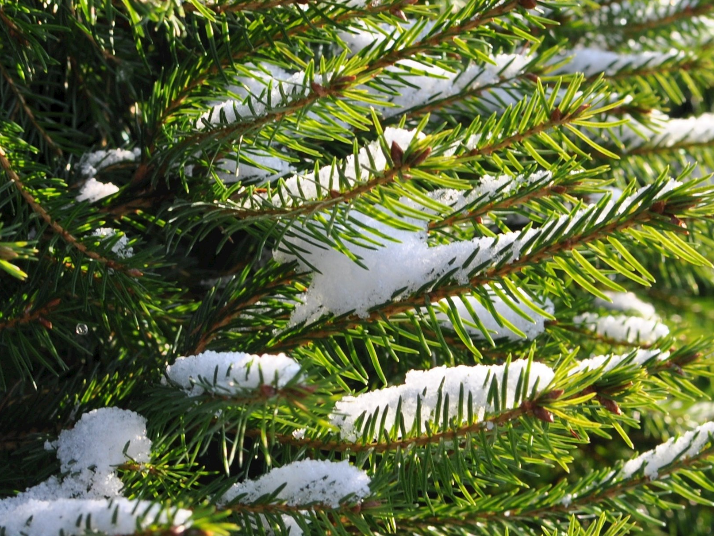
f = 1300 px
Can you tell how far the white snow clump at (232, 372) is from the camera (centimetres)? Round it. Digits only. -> 43
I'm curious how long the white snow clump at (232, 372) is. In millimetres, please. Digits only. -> 45
